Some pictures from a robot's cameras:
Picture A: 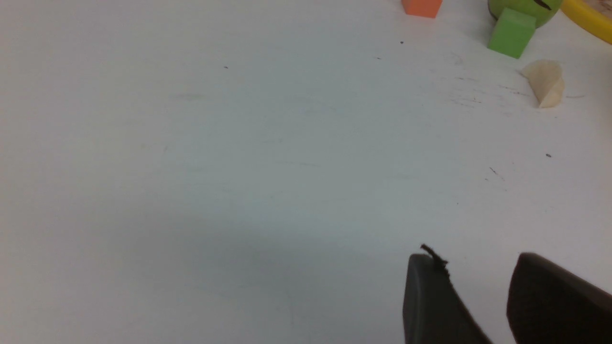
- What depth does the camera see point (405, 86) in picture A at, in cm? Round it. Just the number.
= 39
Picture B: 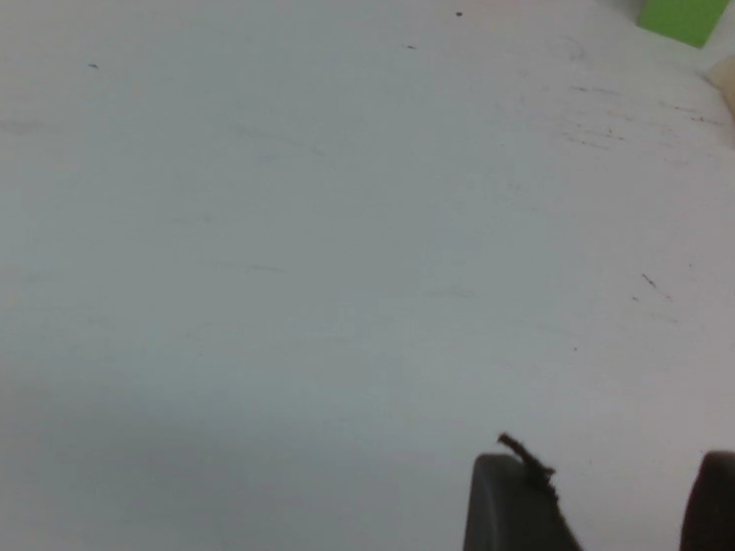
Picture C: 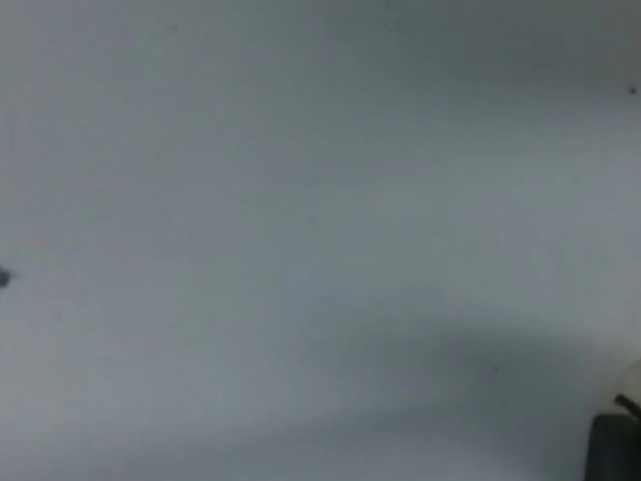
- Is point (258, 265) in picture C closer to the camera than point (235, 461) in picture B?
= Yep
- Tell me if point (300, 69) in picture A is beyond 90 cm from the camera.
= Nope
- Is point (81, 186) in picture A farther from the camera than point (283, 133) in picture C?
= Yep
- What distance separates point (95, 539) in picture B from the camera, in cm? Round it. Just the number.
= 21
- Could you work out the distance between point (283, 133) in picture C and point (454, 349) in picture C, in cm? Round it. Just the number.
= 4
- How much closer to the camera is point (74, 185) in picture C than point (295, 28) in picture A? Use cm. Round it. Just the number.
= 31
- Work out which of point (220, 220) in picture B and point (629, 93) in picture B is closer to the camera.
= point (220, 220) in picture B
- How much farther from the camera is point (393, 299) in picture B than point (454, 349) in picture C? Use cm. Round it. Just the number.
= 18
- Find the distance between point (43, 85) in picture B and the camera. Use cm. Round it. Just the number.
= 34
